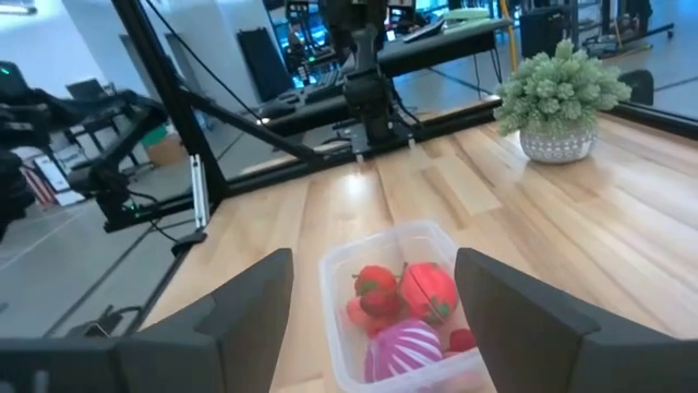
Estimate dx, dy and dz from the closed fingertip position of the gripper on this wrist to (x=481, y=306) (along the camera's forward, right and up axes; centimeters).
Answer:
(-1.9, 2.4, -0.9)

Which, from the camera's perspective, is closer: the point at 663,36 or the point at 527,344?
the point at 527,344

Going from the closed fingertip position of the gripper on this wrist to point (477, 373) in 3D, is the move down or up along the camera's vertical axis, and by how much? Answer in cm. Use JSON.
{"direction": "down", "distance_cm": 10.6}

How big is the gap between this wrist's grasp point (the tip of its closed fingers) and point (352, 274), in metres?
0.25

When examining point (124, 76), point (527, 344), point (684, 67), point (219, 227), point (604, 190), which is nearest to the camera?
point (527, 344)

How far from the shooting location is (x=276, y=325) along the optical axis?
8.8cm

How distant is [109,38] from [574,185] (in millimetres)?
5581

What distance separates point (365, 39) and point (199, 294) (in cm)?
49.5

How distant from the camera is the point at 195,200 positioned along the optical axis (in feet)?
2.23

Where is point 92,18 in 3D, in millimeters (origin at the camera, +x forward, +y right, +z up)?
(4291, -3119, 2221)

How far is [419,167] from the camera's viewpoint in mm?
607

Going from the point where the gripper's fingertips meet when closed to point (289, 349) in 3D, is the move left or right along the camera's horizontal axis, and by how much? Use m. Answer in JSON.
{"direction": "left", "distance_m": 0.064}

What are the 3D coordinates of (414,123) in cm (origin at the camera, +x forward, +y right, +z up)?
(74.0, 14.3, 15.7)

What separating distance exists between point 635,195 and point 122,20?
30.83 inches

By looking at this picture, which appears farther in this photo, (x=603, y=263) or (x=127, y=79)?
(x=127, y=79)

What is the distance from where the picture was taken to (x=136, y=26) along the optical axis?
1.959ft

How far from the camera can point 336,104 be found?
1.00 m

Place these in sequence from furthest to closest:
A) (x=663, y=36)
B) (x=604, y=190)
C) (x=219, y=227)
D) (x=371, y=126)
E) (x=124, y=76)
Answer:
(x=124, y=76), (x=663, y=36), (x=371, y=126), (x=219, y=227), (x=604, y=190)

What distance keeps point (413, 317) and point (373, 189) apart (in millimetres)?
323

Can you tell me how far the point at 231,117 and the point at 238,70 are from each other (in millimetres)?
4835

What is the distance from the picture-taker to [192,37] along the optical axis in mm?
4819

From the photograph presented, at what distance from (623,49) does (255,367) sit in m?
4.83

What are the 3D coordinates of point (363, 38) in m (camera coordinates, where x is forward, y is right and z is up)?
(0.624, 0.030, 0.284)

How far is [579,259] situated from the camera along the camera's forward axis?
322 millimetres

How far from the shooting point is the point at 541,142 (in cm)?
46.3

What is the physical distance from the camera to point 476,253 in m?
0.10

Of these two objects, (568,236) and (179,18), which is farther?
(179,18)
